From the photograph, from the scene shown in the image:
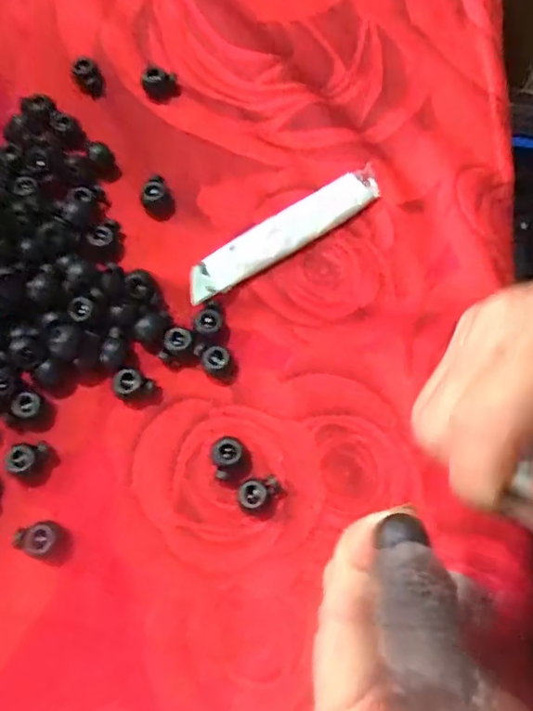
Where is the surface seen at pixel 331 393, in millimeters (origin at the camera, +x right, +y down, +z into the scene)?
(31, 18, 262)

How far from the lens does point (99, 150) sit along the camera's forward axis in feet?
0.941

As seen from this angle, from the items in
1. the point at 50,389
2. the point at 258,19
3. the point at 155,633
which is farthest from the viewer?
the point at 258,19

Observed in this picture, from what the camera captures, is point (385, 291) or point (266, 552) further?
point (385, 291)

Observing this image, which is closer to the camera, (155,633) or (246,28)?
(155,633)

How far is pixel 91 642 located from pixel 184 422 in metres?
0.097

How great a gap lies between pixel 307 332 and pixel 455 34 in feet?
0.673

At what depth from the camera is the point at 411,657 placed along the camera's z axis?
0.486 ft

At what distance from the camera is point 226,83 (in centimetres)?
31.7

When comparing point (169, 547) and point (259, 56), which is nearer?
point (169, 547)

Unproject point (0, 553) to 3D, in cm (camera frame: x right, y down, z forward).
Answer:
(-11.4, 8.5, 24.0)

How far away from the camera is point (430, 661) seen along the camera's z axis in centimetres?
14.6

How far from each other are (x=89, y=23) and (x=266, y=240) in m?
0.189

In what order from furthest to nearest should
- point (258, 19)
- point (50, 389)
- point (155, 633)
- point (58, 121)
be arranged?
point (258, 19), point (58, 121), point (50, 389), point (155, 633)

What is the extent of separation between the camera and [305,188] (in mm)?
289

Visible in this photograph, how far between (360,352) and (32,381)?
0.154 metres

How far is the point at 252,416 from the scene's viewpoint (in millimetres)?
262

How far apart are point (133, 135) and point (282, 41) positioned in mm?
103

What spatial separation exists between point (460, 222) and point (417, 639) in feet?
0.671

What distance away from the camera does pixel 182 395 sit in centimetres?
26.5

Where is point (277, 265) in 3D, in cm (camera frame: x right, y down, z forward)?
(0.5, -4.4, 27.4)

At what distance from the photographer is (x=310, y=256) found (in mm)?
278

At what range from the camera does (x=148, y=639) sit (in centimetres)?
22.8
